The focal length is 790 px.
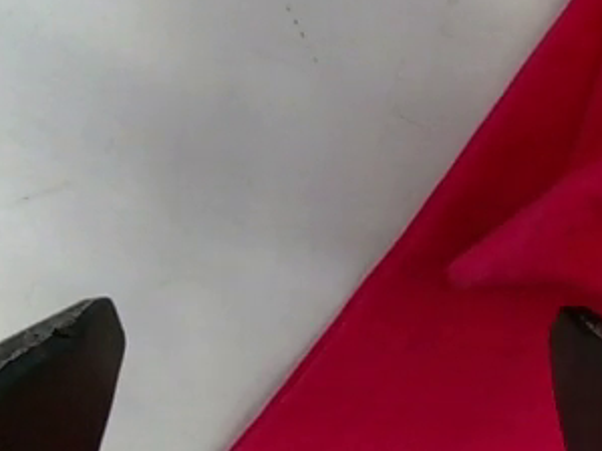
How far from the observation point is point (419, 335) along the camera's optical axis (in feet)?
0.590

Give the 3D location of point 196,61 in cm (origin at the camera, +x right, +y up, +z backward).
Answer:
(-2.3, 3.6, -17.5)

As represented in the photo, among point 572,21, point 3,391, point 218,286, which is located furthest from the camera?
point 218,286

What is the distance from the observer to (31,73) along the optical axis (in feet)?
0.618

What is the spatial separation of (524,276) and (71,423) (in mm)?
96

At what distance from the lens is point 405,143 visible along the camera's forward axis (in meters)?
0.167

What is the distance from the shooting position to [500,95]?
15.8cm

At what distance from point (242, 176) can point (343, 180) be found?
2.3 centimetres

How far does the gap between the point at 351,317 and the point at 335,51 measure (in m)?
0.061

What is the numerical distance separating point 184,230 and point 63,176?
3.3 cm

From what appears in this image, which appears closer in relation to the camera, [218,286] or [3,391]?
[3,391]

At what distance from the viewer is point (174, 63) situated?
17.7 centimetres

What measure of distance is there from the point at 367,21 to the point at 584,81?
0.045 meters

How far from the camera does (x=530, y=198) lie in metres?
0.162

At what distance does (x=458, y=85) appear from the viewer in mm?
160

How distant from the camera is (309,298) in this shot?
0.185 m

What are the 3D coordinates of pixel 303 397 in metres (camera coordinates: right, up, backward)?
(0.001, -0.042, -0.194)

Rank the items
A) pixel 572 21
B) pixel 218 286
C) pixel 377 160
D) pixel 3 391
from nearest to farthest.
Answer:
pixel 3 391 → pixel 572 21 → pixel 377 160 → pixel 218 286

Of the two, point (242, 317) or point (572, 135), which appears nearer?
point (572, 135)

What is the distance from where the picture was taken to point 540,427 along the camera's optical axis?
17.8cm

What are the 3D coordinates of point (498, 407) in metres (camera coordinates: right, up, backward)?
(0.046, -0.042, -0.180)

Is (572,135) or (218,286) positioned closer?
(572,135)

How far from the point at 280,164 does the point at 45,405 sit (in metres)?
0.077
